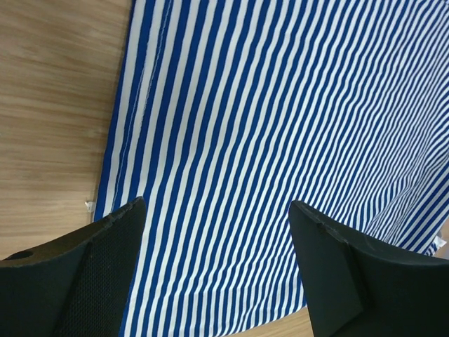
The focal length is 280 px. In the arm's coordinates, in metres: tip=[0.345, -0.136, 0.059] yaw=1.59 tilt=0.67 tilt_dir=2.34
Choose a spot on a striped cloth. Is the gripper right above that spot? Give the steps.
Striped cloth: pixel (280, 105)
Going straight down, the gripper lands at: (184, 171)
Offset right in the image ≈ 0.079 m
Offset up in the image ≈ 0.036 m
Image right, in the arm's axes = (cos(yaw), sin(yaw)) = (cos(1.59), sin(1.59)) = (-0.019, 1.000)
Image up, in the arm's axes = (-sin(yaw), cos(yaw)) = (-1.000, -0.019)
Move = offset right × image right + offset up × image up = 0.079 × (-0.019, 1.000) + 0.036 × (-1.000, -0.019) = (-0.038, 0.078) m
Target = tip + move = (0.345, -0.136) + (-0.038, 0.078) = (0.307, -0.058) m
Distance to move = √((-0.038)² + 0.078²) = 0.087 m
Lined up (within 0.02 m)? 0.087 ≥ 0.02, so no
